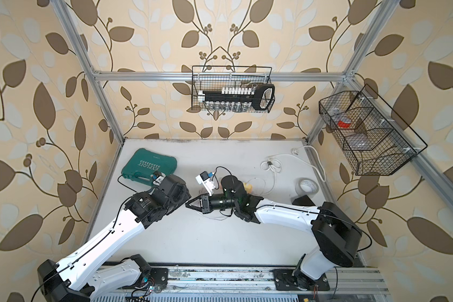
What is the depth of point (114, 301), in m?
0.714
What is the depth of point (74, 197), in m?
0.850
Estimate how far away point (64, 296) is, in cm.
36.8
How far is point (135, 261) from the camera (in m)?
0.656
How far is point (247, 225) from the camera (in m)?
0.866
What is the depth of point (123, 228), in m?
0.460
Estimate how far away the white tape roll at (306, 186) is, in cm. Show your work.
True span ~ 11.4 cm
Opposite edges: (295, 185), (318, 188)
Span in pixels = sqrt((318 - 295)**2 + (188 - 185)**2) = 23 px
Focal length ~ 200 px
Depth = focal length * true span / span in pixels = 200 * 11.4 / 23 = 99.1 cm
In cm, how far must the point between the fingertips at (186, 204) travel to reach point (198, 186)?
8.9
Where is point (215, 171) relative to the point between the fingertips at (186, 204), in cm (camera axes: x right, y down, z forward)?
10.7, -12.8, -3.7
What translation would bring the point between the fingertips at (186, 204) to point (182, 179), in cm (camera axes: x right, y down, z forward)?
0.1, -11.0, -15.1
